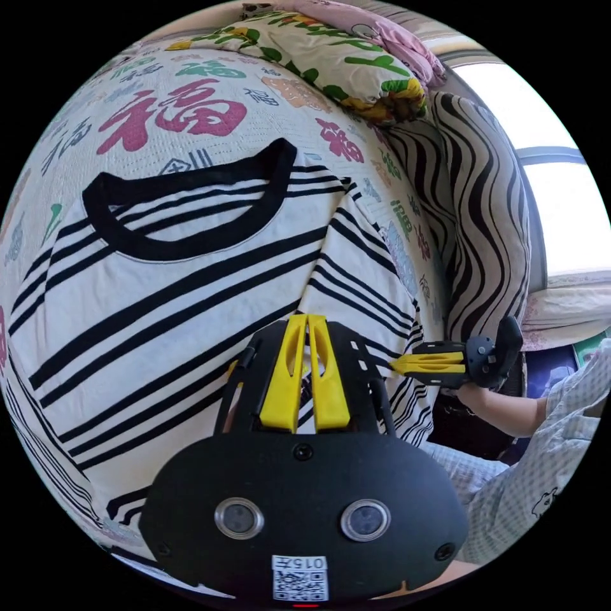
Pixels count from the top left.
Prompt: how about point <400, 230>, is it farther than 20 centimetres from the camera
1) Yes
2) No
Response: 1

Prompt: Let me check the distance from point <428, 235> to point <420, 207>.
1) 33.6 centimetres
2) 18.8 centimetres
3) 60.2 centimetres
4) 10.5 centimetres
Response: 4

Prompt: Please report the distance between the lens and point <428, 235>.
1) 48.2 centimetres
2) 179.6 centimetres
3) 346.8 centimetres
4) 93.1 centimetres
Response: 1

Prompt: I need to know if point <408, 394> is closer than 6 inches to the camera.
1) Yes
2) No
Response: 2

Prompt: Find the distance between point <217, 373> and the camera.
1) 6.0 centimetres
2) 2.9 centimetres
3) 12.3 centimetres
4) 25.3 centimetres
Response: 3

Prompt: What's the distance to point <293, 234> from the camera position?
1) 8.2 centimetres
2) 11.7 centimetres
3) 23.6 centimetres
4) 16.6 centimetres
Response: 4

